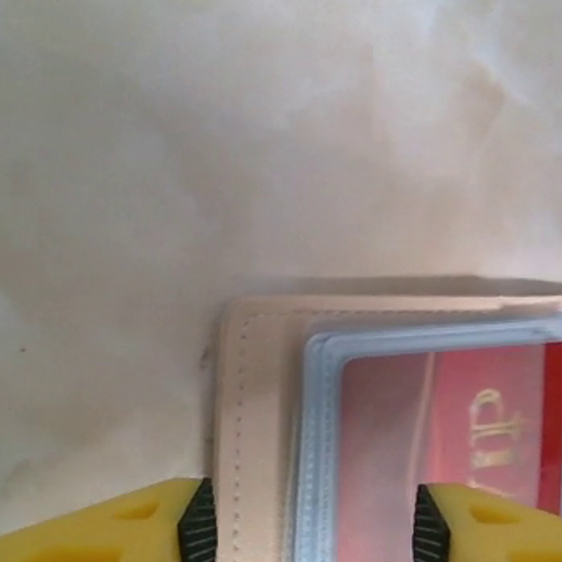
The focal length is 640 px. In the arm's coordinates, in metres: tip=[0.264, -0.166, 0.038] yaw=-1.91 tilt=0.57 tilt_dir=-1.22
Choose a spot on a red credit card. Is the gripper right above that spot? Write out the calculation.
Red credit card: pixel (473, 419)
Where the gripper would land: (253, 452)
Offset right in the image ≈ 0.042 m
Offset up in the image ≈ 0.003 m
Image right, in the arm's axes = (cos(yaw), sin(yaw)) = (cos(-1.91), sin(-1.91)) = (-0.333, -0.943)
Image up, in the arm's axes = (-sin(yaw), cos(yaw)) = (0.943, -0.333)
Move = offset right · image right + offset up · image up = 0.042 · (-0.333, -0.943) + 0.003 · (0.943, -0.333) = (-0.011, -0.041) m
Goal = tip + move = (0.264, -0.166) + (-0.011, -0.041) = (0.253, -0.207) m
Distance to move = √((-0.011)² + (-0.041)²) = 0.042 m
Lined up (within 0.02 m)? 0.042 ≥ 0.02, so no
